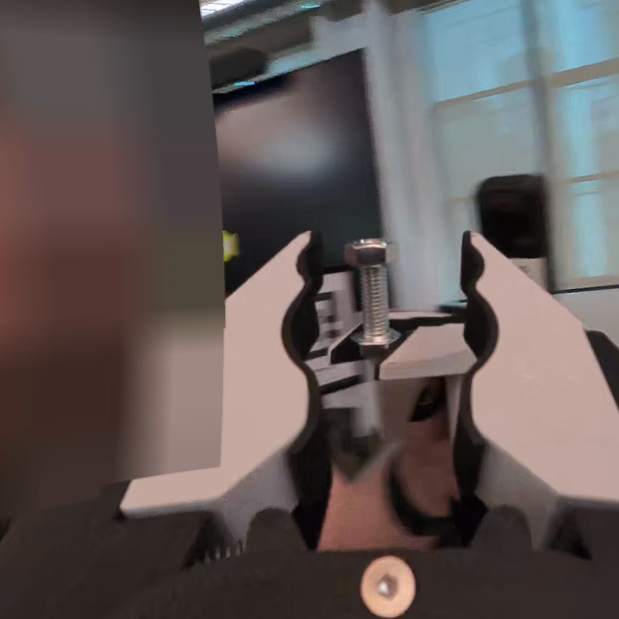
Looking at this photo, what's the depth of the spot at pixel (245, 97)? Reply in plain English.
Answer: Maybe 1.86 m.
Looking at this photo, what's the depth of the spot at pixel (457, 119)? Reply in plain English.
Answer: Maybe 2.87 m.
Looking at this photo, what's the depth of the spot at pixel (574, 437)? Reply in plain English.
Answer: Maybe 0.07 m.
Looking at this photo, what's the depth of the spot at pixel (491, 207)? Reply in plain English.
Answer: Maybe 0.26 m.
